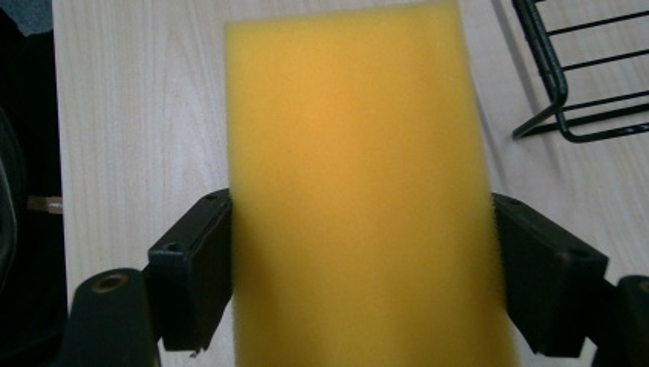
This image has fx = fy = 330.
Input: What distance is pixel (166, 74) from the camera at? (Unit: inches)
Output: Approximately 7.4 inches.
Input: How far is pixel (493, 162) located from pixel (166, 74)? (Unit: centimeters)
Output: Approximately 18.4 centimeters.
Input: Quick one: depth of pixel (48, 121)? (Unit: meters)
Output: Approximately 0.279 meters.
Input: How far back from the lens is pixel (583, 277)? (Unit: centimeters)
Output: Approximately 6.1 centimeters.
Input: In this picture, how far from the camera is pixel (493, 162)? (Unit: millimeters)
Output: Approximately 169 millimeters.
